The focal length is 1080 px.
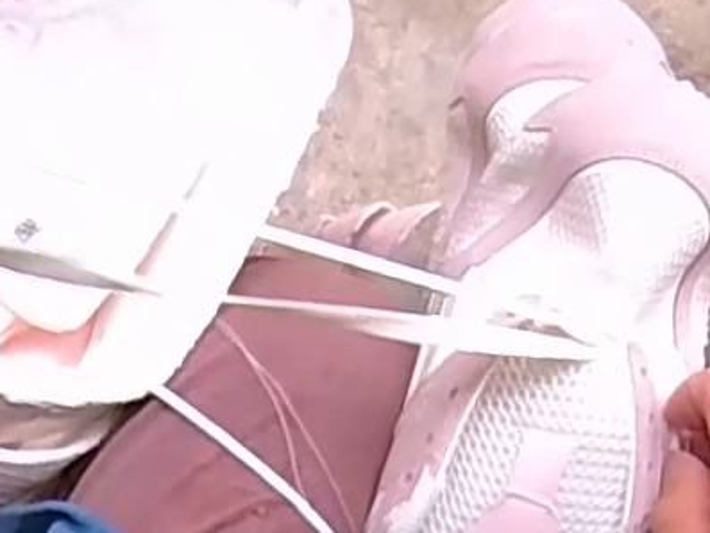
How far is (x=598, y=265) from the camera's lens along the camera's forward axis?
334mm

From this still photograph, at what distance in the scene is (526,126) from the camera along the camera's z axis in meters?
0.367

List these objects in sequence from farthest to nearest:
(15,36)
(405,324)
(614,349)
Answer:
(15,36) → (614,349) → (405,324)

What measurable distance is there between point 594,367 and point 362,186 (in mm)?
471

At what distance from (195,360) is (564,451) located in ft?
0.431

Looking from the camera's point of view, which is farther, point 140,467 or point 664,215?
point 140,467

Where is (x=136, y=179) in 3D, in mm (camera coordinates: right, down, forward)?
(-91, -36, 462)

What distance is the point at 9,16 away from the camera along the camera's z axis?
43.5cm

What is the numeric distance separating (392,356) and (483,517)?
0.069 m

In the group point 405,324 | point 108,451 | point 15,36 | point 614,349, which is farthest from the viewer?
point 15,36

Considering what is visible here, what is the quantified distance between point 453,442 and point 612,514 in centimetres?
5.5

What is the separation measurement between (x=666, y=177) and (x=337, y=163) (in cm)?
47.7

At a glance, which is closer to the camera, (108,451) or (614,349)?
(614,349)

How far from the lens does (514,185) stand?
372 mm

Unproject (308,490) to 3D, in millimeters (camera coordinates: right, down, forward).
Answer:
(-15, 75, 355)

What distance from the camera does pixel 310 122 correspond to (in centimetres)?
40.4

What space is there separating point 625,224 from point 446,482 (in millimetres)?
99

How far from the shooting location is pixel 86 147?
0.453m

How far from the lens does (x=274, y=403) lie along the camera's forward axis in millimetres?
362

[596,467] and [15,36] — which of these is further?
[15,36]

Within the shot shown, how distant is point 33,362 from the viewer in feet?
1.469

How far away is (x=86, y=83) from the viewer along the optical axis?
45.4 centimetres

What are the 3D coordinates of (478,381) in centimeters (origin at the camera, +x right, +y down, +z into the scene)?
(3.9, 3.7, 33.8)
